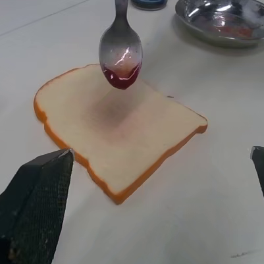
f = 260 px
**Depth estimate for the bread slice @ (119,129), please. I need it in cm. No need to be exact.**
About 22 centimetres.

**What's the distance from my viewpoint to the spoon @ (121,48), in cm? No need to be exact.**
About 18 centimetres.

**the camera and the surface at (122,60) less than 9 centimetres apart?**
No.

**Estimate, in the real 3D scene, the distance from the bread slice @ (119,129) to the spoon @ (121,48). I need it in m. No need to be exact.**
About 0.07 metres.

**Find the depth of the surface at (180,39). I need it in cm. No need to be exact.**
About 34 centimetres.

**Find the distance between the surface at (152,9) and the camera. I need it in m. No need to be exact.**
About 0.39 metres.

